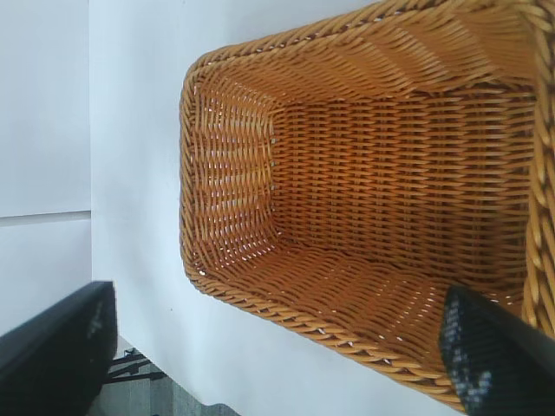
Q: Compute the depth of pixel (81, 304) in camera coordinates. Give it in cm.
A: I'd estimate 10 cm.
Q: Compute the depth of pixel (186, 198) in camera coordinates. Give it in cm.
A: I'd estimate 40 cm.
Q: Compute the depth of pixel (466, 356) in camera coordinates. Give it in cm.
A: I'd estimate 11 cm.
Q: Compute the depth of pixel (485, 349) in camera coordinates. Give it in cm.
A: I'd estimate 10 cm.
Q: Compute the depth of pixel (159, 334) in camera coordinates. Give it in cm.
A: I'd estimate 66 cm.
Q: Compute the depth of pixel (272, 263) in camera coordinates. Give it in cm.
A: I'd estimate 39 cm.
